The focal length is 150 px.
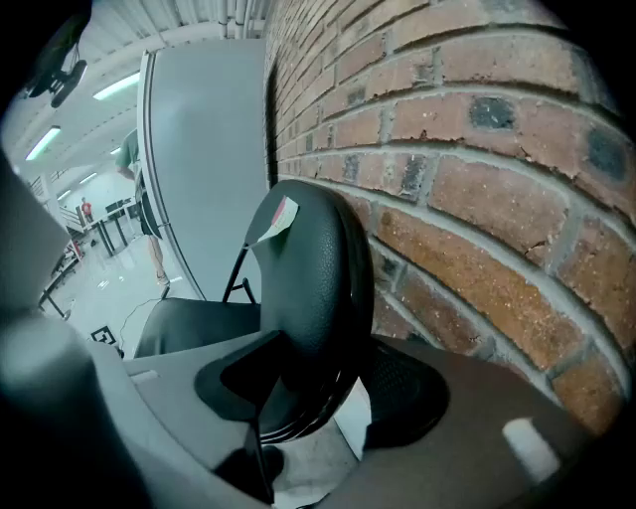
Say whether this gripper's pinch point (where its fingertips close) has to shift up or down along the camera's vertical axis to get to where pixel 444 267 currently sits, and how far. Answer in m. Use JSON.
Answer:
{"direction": "up", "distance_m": 0.046}

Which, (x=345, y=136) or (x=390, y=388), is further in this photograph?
(x=345, y=136)

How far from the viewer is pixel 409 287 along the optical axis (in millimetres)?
124

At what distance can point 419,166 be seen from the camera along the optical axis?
9.1 cm

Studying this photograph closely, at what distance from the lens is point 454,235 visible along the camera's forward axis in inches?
3.18

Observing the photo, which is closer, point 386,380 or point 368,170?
point 386,380

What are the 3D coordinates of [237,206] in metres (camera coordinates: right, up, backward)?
(-0.366, 0.236, -0.607)

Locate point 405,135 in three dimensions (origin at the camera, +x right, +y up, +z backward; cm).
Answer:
(7.0, 9.9, -9.1)

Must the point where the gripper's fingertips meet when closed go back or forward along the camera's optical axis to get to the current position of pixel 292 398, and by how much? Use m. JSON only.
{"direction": "back", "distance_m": 0.022}

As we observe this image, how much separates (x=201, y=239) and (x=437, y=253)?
2.679ft

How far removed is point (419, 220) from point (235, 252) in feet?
2.566

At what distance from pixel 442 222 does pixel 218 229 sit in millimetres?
772

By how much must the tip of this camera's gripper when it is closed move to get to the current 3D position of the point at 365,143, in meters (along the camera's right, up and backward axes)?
(0.056, 0.175, -0.026)

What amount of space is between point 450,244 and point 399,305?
7.8cm

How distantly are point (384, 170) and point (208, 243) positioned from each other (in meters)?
0.770

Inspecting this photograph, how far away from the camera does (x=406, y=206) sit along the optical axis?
112 mm

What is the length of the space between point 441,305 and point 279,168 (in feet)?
1.978

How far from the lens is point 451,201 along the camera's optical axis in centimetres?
7.7

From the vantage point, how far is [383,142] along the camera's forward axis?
0.371ft

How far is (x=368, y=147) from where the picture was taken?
0.131 m

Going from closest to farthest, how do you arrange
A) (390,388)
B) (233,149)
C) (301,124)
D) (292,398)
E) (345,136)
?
(390,388), (292,398), (345,136), (301,124), (233,149)

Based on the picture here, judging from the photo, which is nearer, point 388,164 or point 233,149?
point 388,164

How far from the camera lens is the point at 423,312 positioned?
11.2cm

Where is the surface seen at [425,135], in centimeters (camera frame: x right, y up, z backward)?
(7.8, 9.0, -7.7)

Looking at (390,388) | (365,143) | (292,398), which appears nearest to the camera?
(390,388)

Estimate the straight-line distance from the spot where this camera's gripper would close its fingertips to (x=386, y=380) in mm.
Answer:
62

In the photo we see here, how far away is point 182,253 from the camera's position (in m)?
0.581
